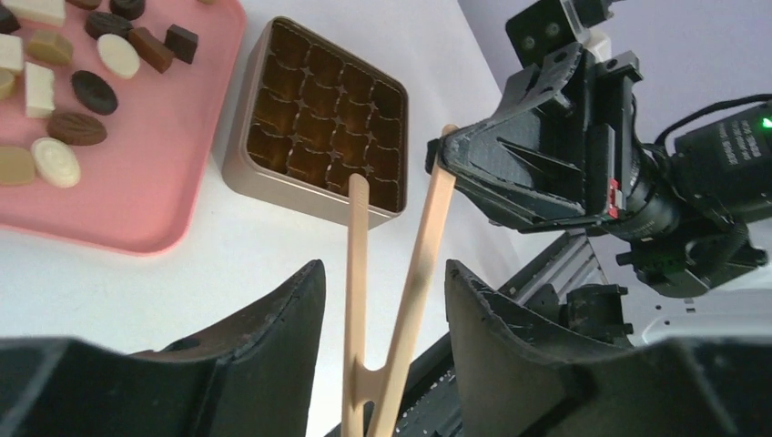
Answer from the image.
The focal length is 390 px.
Measure the width of the chocolate @ (95, 95) from the image. Tell me briefly.
=> Maybe 1.0in.
Let me know the depth of the pink tray @ (124, 213). Answer in a sentence.
=> The pink tray @ (124, 213) sits about 12.3in away.
